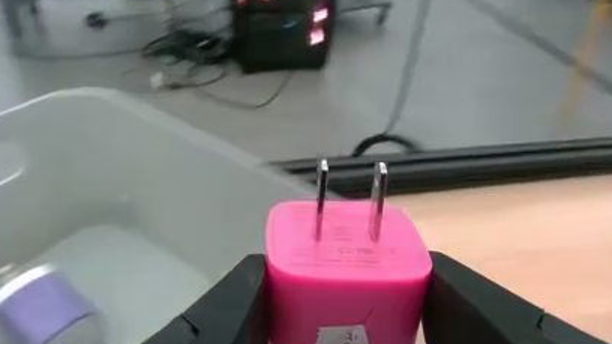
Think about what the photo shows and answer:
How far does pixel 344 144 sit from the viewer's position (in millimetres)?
1966

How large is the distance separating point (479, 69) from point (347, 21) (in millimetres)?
890

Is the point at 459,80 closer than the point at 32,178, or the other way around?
the point at 32,178

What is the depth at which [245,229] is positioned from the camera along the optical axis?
225 mm

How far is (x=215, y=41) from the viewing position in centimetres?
248.7

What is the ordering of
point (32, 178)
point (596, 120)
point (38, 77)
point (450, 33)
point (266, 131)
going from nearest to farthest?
point (32, 178)
point (266, 131)
point (38, 77)
point (596, 120)
point (450, 33)

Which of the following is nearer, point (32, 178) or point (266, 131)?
point (32, 178)

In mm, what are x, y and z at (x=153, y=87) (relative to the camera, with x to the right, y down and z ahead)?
(-680, -374, 2166)

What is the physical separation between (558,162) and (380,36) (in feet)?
9.055

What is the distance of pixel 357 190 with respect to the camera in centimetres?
31.9

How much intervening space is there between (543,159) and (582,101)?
2554mm

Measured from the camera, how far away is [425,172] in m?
0.331

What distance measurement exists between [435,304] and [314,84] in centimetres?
231.7

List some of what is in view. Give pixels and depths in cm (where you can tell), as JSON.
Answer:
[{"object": "prongs", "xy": [377, 202]}, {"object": "pink-red plug block", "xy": [347, 296], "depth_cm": 9.1}]

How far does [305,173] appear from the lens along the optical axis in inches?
12.12

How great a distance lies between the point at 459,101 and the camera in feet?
7.853

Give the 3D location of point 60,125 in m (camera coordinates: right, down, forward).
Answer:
(-0.120, -0.023, 0.236)

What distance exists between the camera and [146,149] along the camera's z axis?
0.237m
